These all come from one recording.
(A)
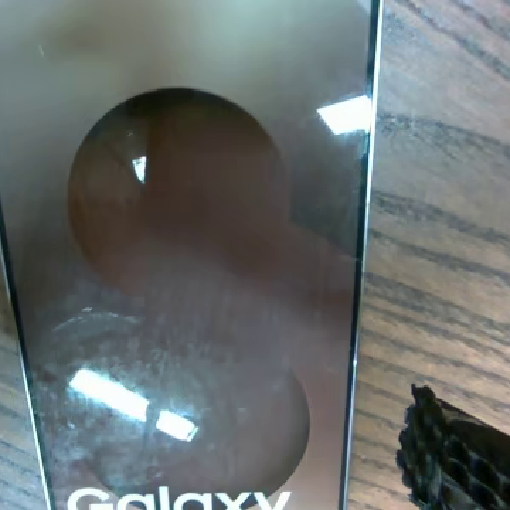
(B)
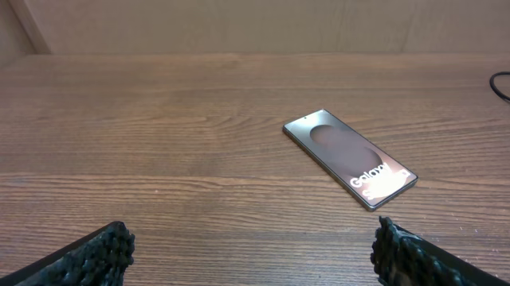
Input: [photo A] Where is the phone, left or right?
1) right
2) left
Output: 2) left
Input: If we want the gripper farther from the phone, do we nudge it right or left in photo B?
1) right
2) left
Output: 2) left
